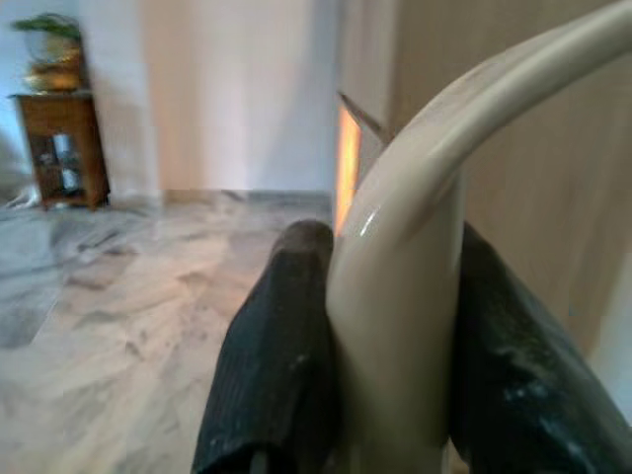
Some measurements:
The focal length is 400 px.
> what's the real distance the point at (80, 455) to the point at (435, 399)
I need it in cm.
105.7
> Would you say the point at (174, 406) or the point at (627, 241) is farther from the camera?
point at (174, 406)
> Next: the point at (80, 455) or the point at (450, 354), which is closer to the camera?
point at (450, 354)
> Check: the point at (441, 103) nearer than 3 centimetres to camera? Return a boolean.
false
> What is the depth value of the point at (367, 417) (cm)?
6.2
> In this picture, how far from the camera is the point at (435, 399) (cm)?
6.2
